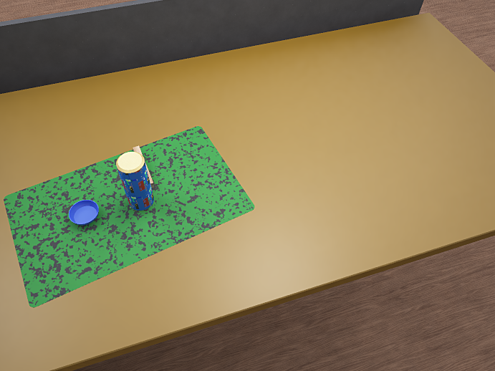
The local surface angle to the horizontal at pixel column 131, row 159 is 0 deg.
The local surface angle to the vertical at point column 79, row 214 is 89 deg.
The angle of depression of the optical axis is 53 deg.
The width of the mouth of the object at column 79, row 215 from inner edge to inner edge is 6 centimetres.
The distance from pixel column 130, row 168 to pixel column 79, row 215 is 18 centimetres.
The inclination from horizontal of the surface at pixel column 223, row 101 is 0 deg.
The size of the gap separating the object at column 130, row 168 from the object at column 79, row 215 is 6 centimetres.
